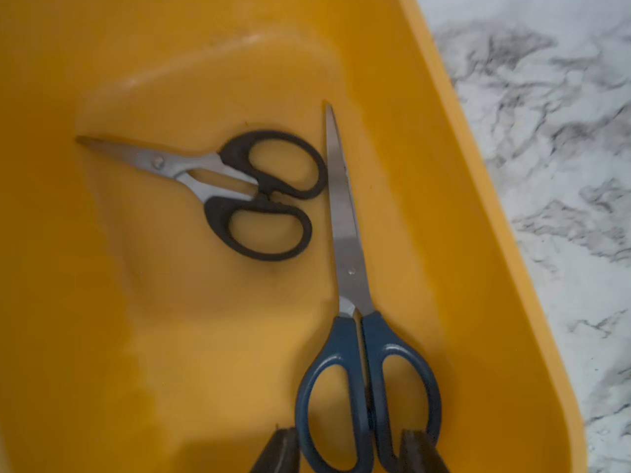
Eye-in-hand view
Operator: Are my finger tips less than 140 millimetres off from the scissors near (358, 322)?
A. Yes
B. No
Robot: A.
